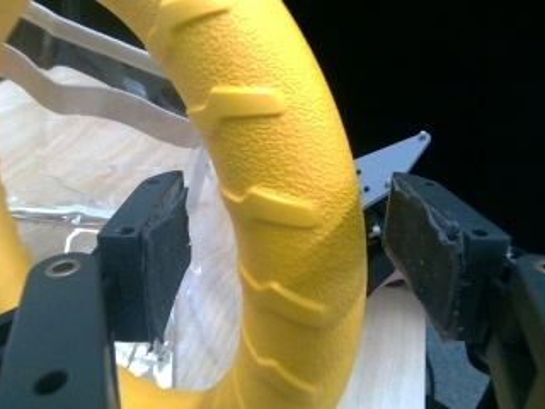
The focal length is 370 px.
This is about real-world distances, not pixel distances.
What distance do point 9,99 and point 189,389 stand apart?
1.404 ft

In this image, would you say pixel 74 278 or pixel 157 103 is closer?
pixel 74 278

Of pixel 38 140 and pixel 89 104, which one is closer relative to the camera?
pixel 89 104

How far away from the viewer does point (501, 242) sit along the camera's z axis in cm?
7.6

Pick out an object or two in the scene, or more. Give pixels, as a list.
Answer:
- ring [278, 196]

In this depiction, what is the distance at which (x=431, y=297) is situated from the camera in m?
0.090

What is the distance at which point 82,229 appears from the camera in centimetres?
35.1

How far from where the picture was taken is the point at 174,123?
255 mm

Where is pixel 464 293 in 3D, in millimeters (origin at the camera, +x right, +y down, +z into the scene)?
(41, 19, 80)

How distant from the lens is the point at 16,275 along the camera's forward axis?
0.233 m

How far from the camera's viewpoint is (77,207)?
0.368 metres

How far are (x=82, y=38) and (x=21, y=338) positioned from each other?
198 millimetres

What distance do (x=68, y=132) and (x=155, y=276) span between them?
0.441m

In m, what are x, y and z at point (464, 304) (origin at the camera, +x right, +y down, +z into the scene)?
(0.042, 0.022, 0.081)

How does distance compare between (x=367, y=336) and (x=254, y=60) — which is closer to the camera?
(x=254, y=60)

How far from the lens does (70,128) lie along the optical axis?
1.486 ft

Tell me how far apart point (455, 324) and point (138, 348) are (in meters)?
0.266

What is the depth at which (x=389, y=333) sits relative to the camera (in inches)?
14.47
